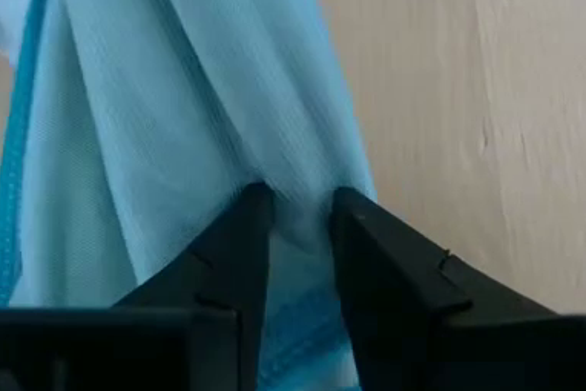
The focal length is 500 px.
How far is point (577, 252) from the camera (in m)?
0.108
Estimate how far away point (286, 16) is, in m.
0.107
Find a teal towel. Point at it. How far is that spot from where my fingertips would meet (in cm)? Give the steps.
Where the fingertips would meet: at (305, 215), depth ≈ 11.0 cm
Teal towel: at (293, 161), depth ≈ 10.5 cm
Forward = object depth - fingertip depth = 10.5 - 11.0 = -0.5 cm
Right of the fingertips ≈ -0.3 cm
Down from the fingertips ≈ -1.2 cm
Straight-line distance = sqrt(forward^2 + right^2 + down^2) = sqrt((-0.5)^2 + (-0.3)^2 + (-1.2)^2) = 1.3 cm
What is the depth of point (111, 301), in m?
0.107
